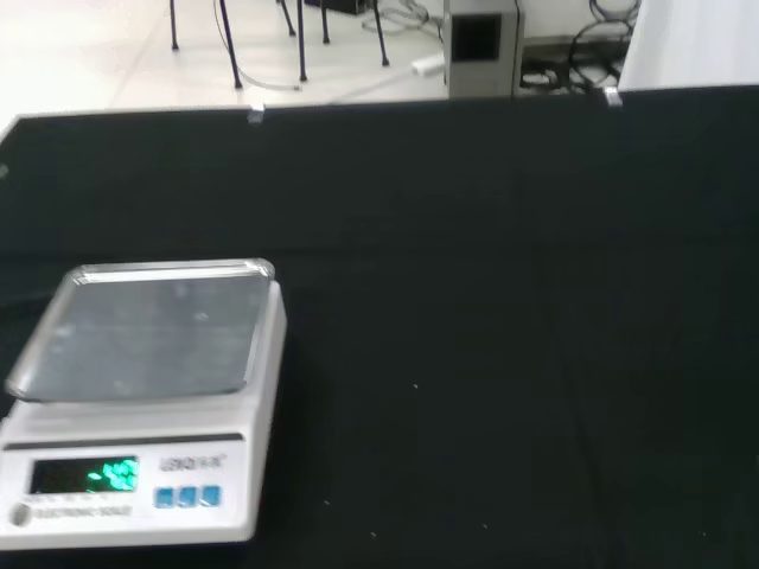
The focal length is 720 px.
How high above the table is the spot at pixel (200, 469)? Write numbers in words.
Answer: Five centimetres
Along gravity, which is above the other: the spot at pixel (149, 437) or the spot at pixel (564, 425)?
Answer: The spot at pixel (149, 437)
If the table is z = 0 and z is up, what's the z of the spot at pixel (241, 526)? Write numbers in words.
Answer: Three centimetres
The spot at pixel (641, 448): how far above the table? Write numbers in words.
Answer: Zero centimetres
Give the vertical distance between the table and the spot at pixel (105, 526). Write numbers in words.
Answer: Four centimetres
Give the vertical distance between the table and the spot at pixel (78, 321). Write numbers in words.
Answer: Seven centimetres
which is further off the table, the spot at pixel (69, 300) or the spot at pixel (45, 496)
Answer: The spot at pixel (69, 300)
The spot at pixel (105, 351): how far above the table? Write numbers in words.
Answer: Seven centimetres
